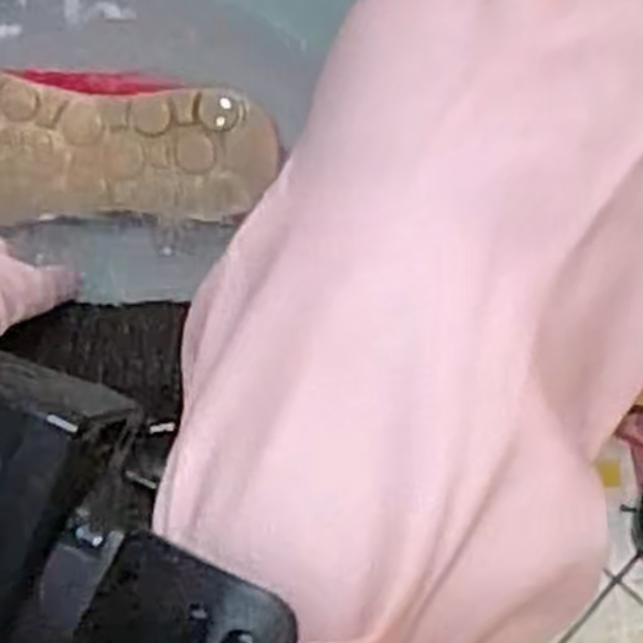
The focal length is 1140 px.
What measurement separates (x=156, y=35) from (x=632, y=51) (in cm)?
56.7

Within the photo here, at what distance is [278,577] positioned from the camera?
15.2 cm

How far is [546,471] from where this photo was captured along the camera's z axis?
15.9 cm

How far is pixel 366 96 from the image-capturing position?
0.171 m

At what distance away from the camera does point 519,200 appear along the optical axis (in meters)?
0.163

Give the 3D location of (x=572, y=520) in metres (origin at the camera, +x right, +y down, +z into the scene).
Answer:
(0.036, 0.029, 0.162)

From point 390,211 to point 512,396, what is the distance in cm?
3.2

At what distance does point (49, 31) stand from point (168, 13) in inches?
2.77

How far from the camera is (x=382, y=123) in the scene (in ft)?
0.555

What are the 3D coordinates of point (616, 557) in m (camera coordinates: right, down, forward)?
(0.190, 0.151, 0.715)

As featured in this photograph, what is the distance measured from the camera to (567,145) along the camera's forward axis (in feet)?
0.536

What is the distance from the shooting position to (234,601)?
151 mm

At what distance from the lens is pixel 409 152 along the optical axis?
0.545 feet

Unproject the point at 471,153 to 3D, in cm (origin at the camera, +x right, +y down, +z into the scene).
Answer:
(2.2, -2.4, 16.3)

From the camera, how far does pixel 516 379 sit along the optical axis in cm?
15.8
